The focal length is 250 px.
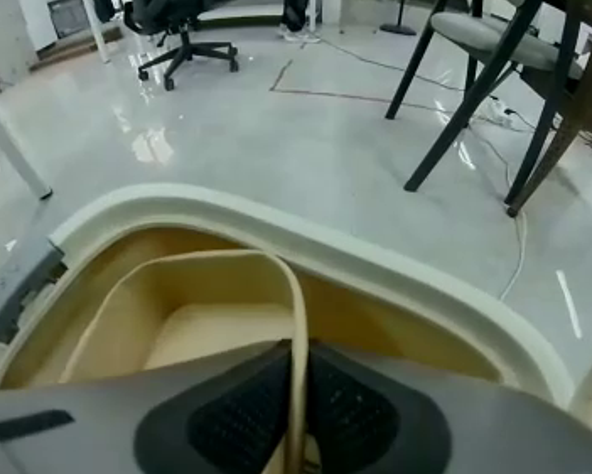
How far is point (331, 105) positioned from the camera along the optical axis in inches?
39.88

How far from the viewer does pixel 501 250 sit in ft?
1.871

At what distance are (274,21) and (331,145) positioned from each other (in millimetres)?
2507

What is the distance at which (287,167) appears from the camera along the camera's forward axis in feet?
2.494

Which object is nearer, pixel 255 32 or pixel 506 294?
pixel 506 294

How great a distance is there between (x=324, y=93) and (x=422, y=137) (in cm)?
51.9

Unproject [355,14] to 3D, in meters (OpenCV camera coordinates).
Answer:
(0.704, -2.618, 2.300)

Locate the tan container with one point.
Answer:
(177, 306)

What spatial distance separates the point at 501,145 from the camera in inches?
33.79

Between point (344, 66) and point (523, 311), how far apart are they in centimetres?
153.6

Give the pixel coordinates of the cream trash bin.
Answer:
(430, 267)

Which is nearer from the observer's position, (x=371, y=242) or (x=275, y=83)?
(x=371, y=242)

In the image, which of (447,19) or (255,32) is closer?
(447,19)

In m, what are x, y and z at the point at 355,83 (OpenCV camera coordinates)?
(0.314, -0.806, 1.172)

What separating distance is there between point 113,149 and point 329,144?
2.861 ft

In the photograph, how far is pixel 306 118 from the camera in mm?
944

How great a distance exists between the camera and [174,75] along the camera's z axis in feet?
4.400

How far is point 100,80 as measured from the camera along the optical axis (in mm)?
1482

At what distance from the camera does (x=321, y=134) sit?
2.862 ft
